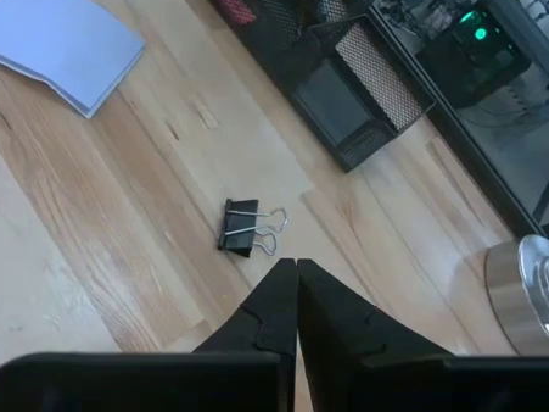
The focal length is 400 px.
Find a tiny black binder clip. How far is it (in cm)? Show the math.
Position in the image: (239, 232)
Opposite edges: (248, 256), (257, 208)
Size in pixels = sqrt((257 - 248)**2 + (256 - 208)**2) = 49 px
True size ~ 3.0 cm
Distance = focal length * true size / size in pixels = 400 * 3.0 / 49 = 24.5 cm
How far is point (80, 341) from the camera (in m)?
0.174
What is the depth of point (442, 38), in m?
2.460
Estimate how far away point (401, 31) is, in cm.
261.4
